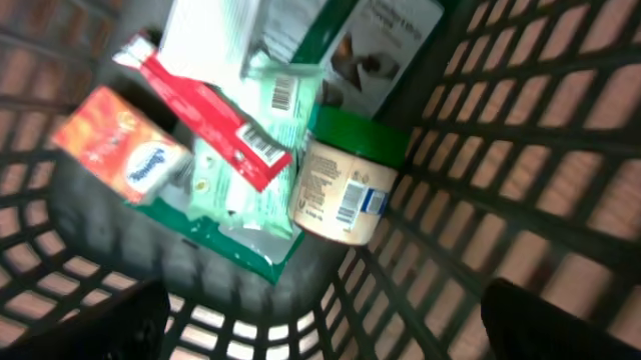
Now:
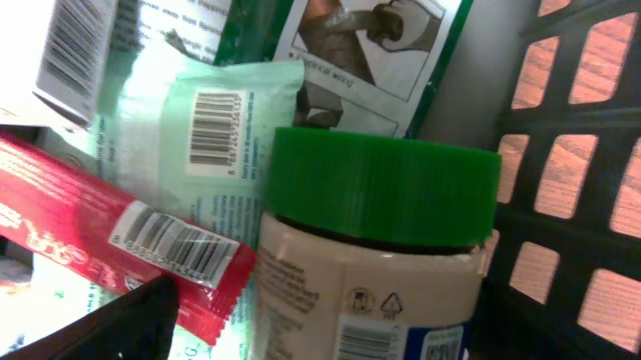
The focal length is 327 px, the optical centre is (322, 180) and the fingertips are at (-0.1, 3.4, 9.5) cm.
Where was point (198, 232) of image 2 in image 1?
[269, 140]
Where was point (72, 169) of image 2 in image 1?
[226, 103]
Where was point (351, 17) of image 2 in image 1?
[356, 58]
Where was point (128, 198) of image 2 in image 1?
[244, 120]
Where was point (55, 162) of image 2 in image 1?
[220, 99]
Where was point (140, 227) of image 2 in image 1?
[246, 133]
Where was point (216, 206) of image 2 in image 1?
[280, 128]
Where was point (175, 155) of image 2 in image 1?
[265, 103]
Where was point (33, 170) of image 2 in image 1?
[213, 100]
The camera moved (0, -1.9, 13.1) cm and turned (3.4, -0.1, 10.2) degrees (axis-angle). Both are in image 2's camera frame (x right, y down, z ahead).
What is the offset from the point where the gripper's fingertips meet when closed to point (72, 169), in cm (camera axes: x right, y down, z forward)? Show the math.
In image 1: (226, 103)
Lens distortion: small
Without the rotation = (226, 103) rotated by (-3.4, 0.1, -10.2) degrees = (217, 141)
Parallax in x = 217 - 72 = 145 px
Pixels from centre = 217 - 322 = -105 px
Depth = (focal length * move right - pixels from centre * move ahead) / parallax = (327 * 0 - (-105) * 13.1) / 145 = (0 - (-1375.5)) / 145 = 1375.5 / 145 = 9.5 cm
Right of the camera = (x - centre x) * depth / focal length = (72 - 322) * 9.5 / 327 = -7.3 cm
Down from the camera = (y - centre y) * depth / focal length = (169 - 180) * 9.5 / 327 = -0.3 cm
Offset = (right, down, depth) - fingertips = (-7.3, -0.3, 9.5) - (-0.1, 3.4, 9.5) = (-7.2, -3.7, 0.0) cm
Would closing now pinch that exact spot? no
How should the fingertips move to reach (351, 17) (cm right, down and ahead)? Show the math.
In image 1: (356, 58)
Lens distortion: small
Without the rotation = (356, 58) rotated by (-3.4, 0.1, -10.2) degrees = (336, 76)
Parallax in y = 76 - 17 = 59 px
Pixels from centre = 76 - 180 = -104 px
Depth = (focal length * move down - pixels from centre * move ahead) / parallax = (327 * (-1.9) - (-104) * 13.1) / 59 = (-621.3 - (-1362.4)) / 59 = 741.1 / 59 = 12.6 cm
Right of the camera = (x - centre x) * depth / focal length = (351 - 322) * 12.6 / 327 = 1.1 cm
Down from the camera = (y - centre y) * depth / focal length = (17 - 180) * 12.6 / 327 = -6.3 cm
Offset = (right, down, depth) - fingertips = (1.1, -6.3, 12.6) - (-0.1, 3.4, 9.5) = (1.2, -9.7, 3.1) cm
Would closing now pinch that exact spot? no
